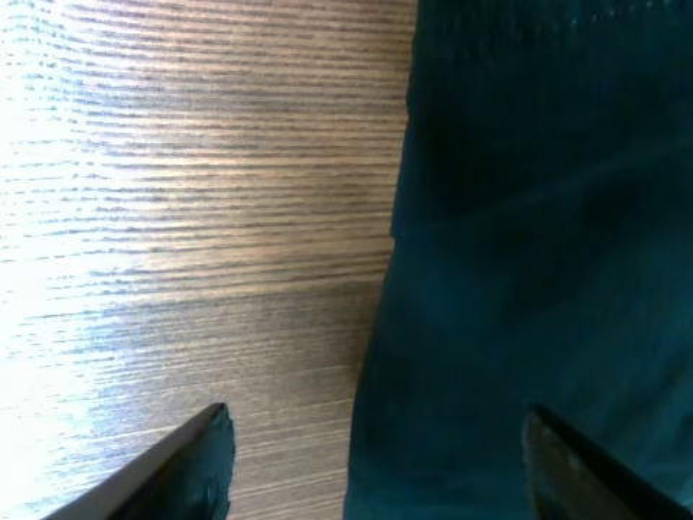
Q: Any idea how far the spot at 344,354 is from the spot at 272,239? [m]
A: 0.05 m
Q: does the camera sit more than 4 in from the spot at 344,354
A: yep
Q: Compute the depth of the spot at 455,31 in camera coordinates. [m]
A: 0.12 m
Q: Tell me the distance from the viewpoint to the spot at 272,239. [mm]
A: 137 mm
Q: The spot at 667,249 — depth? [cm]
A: 16 cm
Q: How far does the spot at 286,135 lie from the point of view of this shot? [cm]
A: 13 cm
